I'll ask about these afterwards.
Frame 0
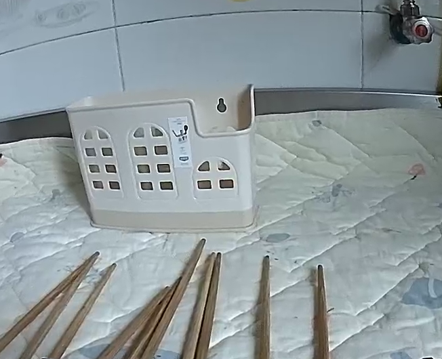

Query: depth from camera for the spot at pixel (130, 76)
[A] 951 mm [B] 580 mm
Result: B
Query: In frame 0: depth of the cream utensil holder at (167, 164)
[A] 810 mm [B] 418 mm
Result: B
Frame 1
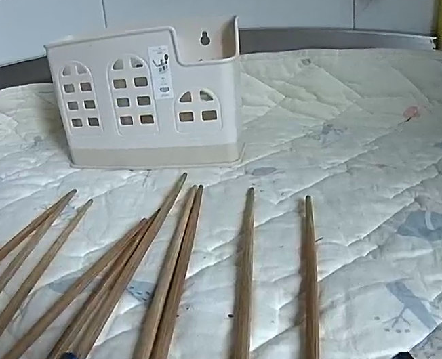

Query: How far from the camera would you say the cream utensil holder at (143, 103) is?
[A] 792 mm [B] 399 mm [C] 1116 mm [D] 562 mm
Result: B
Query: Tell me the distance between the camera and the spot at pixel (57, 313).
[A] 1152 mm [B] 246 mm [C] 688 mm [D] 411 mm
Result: B
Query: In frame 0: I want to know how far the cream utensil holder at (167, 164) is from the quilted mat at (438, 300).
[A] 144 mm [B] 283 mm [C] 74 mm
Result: B
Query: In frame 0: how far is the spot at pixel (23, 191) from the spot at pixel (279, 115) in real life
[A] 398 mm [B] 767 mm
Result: A
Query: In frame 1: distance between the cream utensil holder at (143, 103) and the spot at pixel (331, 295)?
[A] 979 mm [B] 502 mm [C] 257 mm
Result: C
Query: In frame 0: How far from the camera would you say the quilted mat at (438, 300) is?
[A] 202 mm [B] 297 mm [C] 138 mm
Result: B
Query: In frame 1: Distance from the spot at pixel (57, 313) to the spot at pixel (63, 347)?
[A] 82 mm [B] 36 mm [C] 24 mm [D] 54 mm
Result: B
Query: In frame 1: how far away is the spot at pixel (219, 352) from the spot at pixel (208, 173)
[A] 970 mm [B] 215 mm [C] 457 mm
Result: B
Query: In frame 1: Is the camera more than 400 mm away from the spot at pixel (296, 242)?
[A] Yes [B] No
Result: B
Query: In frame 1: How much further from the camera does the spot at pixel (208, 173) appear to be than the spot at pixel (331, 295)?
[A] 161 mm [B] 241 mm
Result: A
